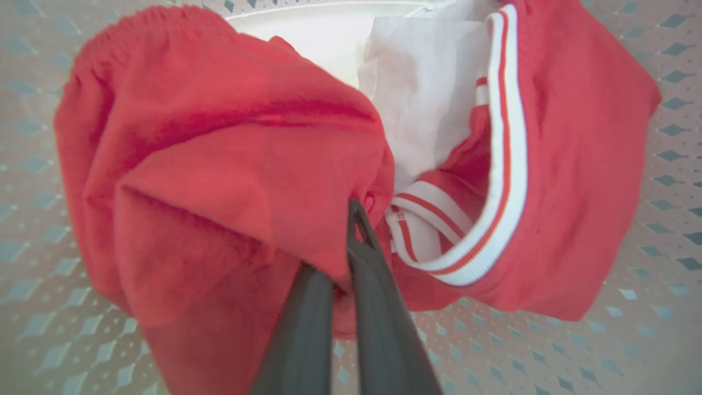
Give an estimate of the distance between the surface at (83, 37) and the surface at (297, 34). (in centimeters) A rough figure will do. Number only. 11
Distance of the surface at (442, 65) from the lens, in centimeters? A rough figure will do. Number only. 13
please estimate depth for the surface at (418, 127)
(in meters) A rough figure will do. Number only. 0.13
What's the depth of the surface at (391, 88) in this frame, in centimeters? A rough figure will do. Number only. 15
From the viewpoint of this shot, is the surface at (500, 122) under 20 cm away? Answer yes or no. yes
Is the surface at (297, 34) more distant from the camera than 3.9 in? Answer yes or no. yes
